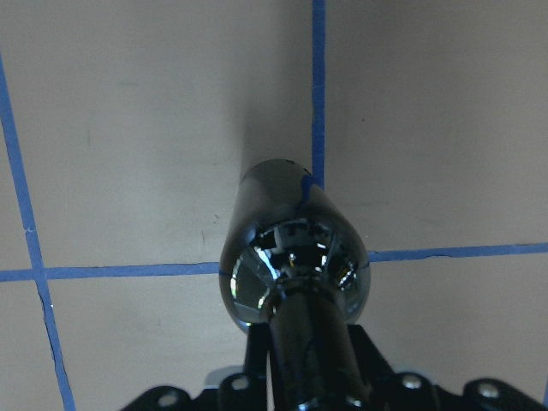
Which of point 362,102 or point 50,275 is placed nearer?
point 362,102

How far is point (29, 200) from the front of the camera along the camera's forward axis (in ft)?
1.038

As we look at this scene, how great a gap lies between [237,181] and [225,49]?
0.101m

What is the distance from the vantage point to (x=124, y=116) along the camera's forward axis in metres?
0.303

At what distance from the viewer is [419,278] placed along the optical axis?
36.1 centimetres

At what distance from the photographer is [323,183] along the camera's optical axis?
0.328m

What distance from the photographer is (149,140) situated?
12.16 inches

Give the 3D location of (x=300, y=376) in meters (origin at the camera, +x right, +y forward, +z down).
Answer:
(0.007, 0.113, 0.048)

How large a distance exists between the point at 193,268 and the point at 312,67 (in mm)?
192

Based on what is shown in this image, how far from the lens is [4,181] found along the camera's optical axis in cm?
31.1

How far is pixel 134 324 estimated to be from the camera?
0.354m

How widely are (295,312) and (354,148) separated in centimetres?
20.9

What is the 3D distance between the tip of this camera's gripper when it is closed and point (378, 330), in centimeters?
23.7

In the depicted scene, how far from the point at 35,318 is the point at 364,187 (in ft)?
1.004

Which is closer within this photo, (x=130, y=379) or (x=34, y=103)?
(x=34, y=103)

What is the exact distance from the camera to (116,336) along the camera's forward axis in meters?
0.356

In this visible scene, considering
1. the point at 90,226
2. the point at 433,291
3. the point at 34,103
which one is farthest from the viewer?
the point at 433,291

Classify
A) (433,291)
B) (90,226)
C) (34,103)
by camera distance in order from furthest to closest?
1. (433,291)
2. (90,226)
3. (34,103)

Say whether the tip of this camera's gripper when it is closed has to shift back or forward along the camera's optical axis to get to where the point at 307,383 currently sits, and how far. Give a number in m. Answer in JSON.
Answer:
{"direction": "back", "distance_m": 0.050}

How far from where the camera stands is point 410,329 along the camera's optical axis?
0.376m

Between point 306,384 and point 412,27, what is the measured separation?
280 millimetres

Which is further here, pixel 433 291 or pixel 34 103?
pixel 433 291

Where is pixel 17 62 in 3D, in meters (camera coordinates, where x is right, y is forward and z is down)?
(-0.188, 0.287, -0.105)

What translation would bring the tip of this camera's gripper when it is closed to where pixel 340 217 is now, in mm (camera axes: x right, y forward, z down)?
(18, 29, -53)

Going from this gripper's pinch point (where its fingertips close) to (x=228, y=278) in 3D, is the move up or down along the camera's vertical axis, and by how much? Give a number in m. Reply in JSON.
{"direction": "up", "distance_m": 0.026}

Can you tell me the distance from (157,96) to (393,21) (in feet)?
0.610

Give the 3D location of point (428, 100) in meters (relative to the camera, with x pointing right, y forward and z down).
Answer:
(0.121, 0.315, -0.085)
